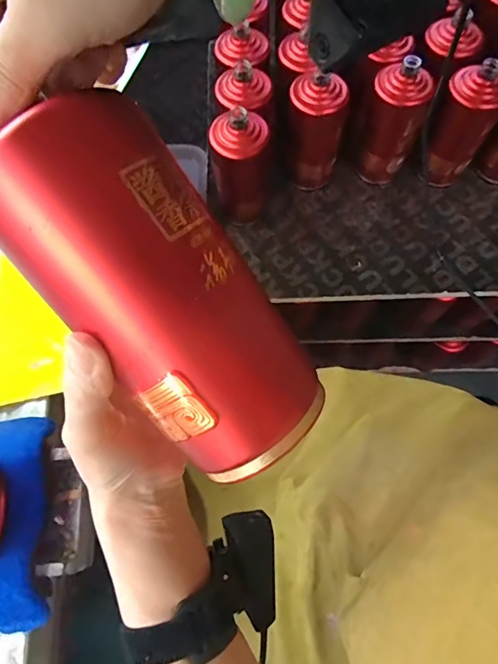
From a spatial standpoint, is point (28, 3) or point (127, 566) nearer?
point (28, 3)

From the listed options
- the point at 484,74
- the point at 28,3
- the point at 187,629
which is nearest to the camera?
the point at 28,3

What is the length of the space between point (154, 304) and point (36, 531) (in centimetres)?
29.3

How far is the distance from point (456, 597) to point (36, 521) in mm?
334

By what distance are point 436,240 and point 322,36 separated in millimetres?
580

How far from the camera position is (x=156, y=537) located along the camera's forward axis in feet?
0.801

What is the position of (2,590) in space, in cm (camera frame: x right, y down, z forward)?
(-19.3, 20.3, 33.4)

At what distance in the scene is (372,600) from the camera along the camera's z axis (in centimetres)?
23.1

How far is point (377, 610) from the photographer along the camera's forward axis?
222mm

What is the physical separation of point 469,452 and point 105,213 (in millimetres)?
232

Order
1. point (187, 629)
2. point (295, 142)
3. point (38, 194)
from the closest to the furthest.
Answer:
point (38, 194), point (187, 629), point (295, 142)

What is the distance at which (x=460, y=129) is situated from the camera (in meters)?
0.773

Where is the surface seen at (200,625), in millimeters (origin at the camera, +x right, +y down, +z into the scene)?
(-27, 164, 237)

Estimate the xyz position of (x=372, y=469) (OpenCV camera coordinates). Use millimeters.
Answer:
(108, 120, 370)

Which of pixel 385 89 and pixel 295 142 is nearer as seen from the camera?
pixel 385 89

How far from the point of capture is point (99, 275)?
0.174 m

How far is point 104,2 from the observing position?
13.8cm

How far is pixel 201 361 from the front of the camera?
0.186 metres

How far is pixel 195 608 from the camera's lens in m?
0.239

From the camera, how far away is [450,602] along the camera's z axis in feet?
0.581

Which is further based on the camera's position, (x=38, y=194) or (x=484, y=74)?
(x=484, y=74)

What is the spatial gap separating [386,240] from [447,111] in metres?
0.255
